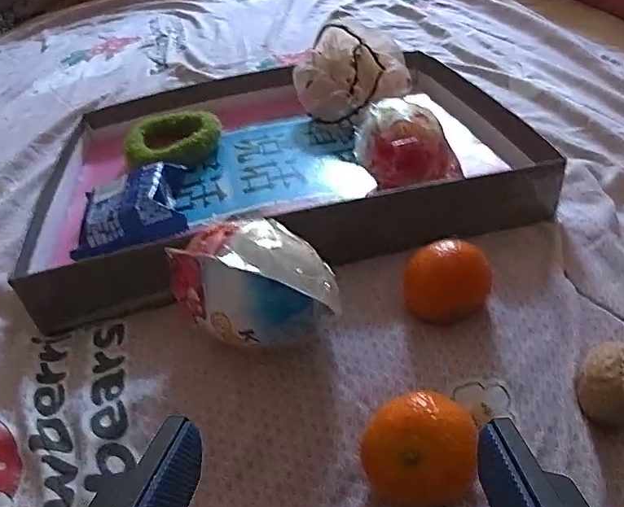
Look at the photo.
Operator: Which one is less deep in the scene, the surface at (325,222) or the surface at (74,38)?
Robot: surface at (325,222)
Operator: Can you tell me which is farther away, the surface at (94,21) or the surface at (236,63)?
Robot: surface at (94,21)
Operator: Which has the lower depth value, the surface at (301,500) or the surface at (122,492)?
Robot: surface at (122,492)
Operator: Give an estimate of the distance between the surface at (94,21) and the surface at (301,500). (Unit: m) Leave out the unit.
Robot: 0.851
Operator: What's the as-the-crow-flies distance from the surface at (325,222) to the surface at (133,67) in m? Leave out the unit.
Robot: 0.427
